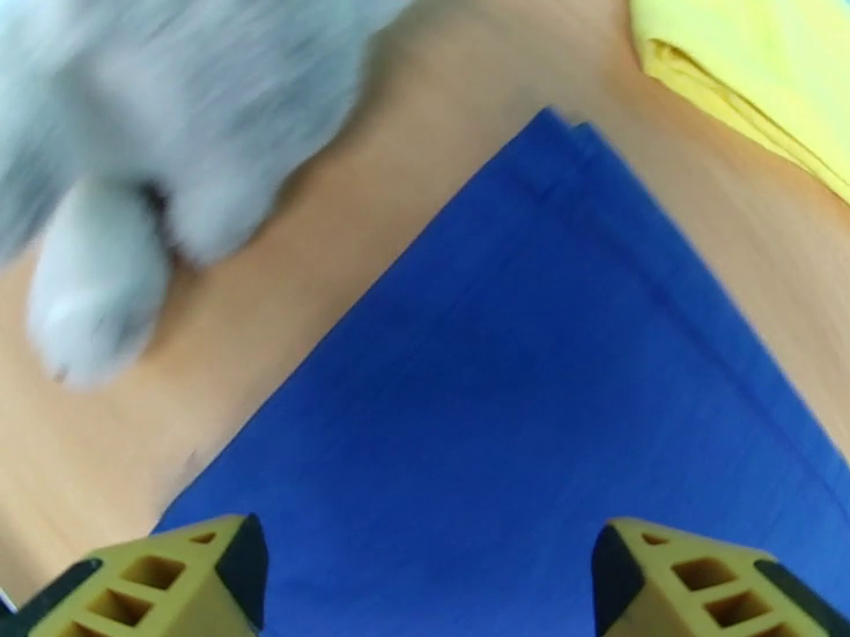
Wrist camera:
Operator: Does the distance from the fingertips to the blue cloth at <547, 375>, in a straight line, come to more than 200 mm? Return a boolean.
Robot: False
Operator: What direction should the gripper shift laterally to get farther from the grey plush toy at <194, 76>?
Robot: Right.
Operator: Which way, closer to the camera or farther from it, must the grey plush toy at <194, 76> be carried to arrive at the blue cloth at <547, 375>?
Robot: Farther.
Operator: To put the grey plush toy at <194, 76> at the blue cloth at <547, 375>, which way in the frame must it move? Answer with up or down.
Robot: Down.
